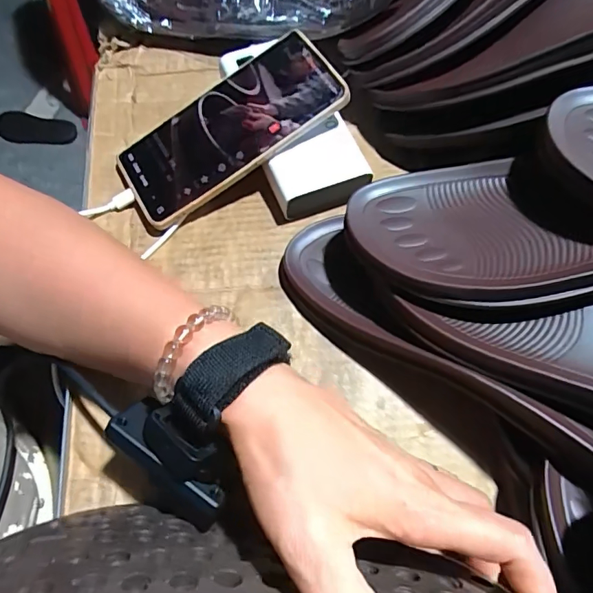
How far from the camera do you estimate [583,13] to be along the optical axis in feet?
1.065

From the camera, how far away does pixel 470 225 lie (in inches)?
10.67

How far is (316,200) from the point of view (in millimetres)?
335

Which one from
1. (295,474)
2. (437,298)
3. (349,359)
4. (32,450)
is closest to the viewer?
(295,474)

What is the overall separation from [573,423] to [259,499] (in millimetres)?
158

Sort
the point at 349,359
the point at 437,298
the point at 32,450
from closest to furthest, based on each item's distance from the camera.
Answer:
the point at 437,298
the point at 349,359
the point at 32,450

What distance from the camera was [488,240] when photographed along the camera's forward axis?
263 millimetres

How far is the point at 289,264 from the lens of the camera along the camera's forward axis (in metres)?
0.308

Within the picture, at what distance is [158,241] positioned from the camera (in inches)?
13.29

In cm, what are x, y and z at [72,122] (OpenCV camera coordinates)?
(-70.8, -54.6, 145.1)

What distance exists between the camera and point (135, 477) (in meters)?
0.261

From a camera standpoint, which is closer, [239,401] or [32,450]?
[239,401]

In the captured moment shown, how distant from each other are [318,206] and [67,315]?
0.189 m

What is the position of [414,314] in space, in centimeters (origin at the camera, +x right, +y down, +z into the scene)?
(6.5, 1.0, 26.0)

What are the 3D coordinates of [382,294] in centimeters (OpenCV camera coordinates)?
(5.0, 0.0, 27.1)

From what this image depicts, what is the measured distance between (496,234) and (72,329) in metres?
0.233

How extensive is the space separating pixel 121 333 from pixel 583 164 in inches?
9.54

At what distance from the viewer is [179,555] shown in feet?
0.632

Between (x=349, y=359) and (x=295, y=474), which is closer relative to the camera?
(x=295, y=474)

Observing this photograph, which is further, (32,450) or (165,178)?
(32,450)

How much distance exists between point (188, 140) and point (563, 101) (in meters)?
0.239

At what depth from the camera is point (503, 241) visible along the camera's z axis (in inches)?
10.30

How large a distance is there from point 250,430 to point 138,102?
31.8cm
